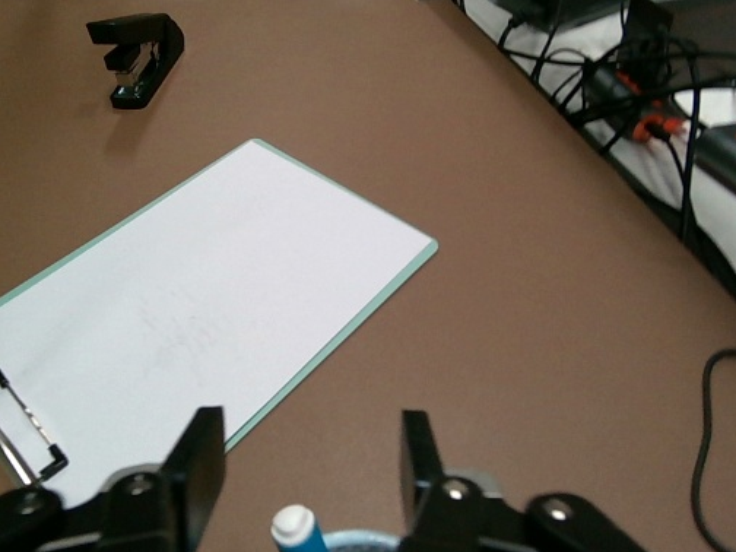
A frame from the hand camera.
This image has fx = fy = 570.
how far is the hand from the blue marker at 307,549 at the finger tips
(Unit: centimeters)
2.8 cm
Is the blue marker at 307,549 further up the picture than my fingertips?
no
